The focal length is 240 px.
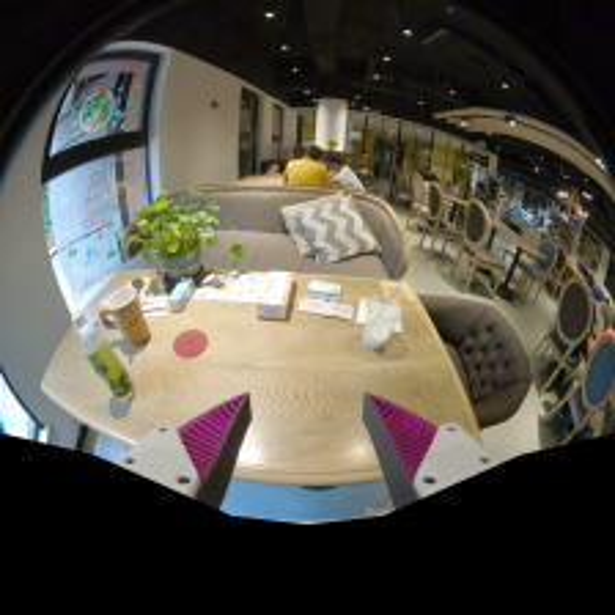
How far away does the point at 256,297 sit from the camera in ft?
2.225

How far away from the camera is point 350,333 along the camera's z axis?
0.590m

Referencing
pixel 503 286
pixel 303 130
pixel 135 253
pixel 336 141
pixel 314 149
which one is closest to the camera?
pixel 135 253

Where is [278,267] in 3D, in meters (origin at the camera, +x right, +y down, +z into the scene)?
(-0.165, -0.210, 1.290)

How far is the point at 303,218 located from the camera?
1.383 metres

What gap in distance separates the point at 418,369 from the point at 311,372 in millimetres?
252

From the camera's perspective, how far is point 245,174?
372.9cm

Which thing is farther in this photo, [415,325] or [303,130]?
[303,130]

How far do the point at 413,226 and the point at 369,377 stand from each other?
4.007 meters

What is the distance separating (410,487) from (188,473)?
0.261ft

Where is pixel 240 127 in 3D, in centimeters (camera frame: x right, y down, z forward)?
(-111.7, -289.9, 295.4)

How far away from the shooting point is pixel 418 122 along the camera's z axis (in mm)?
4099

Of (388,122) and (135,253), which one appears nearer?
(135,253)

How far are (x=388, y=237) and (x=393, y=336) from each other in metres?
0.914

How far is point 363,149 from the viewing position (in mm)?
5090

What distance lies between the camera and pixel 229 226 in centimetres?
160.3

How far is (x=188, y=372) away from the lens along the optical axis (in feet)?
1.493

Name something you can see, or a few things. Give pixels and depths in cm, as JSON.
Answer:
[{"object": "plant", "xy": [174, 226], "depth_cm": 57.9}, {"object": "sofa", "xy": [308, 226], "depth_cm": 135.9}]
